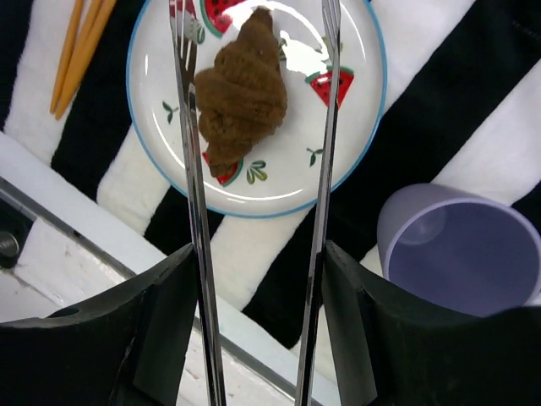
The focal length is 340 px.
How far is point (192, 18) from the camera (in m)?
0.261
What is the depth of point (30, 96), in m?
0.316
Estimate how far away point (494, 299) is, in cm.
18.9
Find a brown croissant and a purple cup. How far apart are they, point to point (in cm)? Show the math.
Brown croissant: at (241, 93), depth ≈ 22.5 cm
Purple cup: at (465, 254), depth ≈ 22.4 cm
Offset across the image ≈ 18.6 cm
Depth offset = 22.5 − 22.4 = 0.1 cm
Straight-line distance = √(offset across the image² + depth offset²) = √(18.6² + 0.1²) = 18.6 cm
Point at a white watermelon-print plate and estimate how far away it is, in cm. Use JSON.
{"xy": [355, 127], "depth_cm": 25.5}
